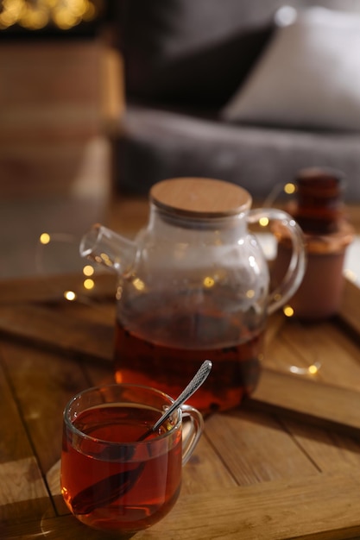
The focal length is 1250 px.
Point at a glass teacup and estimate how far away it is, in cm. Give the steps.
Pixel: (123, 459)
Edge pixels: (99, 528), (146, 386)
Apparent span = sqrt((146 - 99)^2 + (528 - 386)^2) = 150 px
True span: about 8.7 cm
Depth = focal length * true span / apparent span = 1250 * 8.7 / 150 = 72.5 cm
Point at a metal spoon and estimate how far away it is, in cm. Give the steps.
Pixel: (132, 475)
Edge pixels: (84, 513), (211, 363)
Apparent span = sqrt((211 - 84)^2 + (513 - 363)^2) = 197 px
True span: about 11.4 cm
Depth = focal length * true span / apparent span = 1250 * 11.4 / 197 = 72.3 cm
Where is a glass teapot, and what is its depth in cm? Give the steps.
Pixel: (194, 290)
Edge pixels: (191, 402), (201, 178)
Apparent span = sqrt((201 - 191)^2 + (402 - 178)^2) = 224 px
True span: about 15.7 cm
Depth = focal length * true span / apparent span = 1250 * 15.7 / 224 = 87.6 cm
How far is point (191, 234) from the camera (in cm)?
85.7
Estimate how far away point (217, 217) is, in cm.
83.9
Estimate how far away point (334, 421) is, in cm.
86.5
